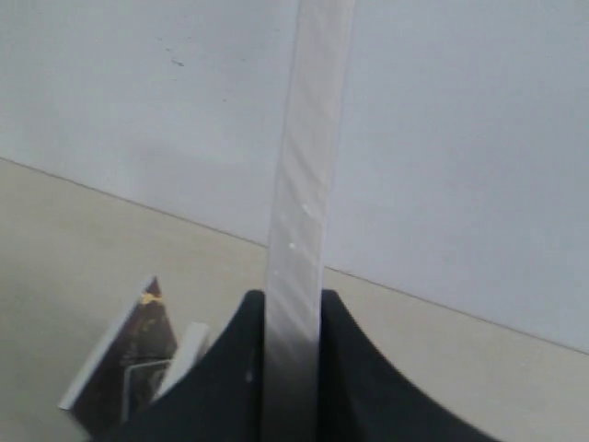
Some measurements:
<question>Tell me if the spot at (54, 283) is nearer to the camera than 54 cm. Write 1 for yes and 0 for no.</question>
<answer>0</answer>
